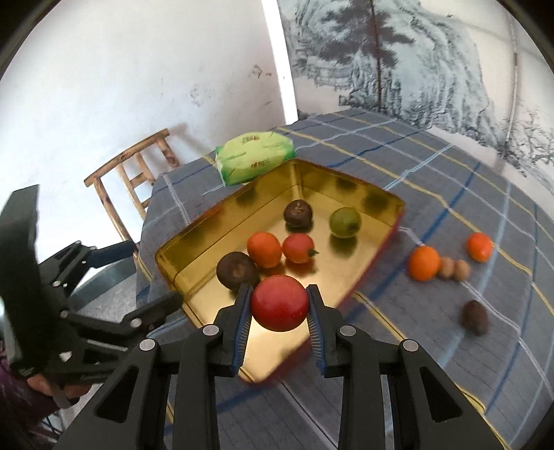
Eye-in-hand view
If the robot picked up the dark-brown fruit near [235, 269], which way would it have to carry it in the image to reach the green tissue pack, down or up?
1. down
2. up
2. up
From the camera's point of view, does the red ball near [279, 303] need to move closer or farther to get to the dark-brown fruit near [235, 269]?
1. closer
2. farther
2. farther
Hey, in this wrist-cam shot, is the dark fruit near [298, 214] down or up from the red ball?
1. down
2. up
2. up
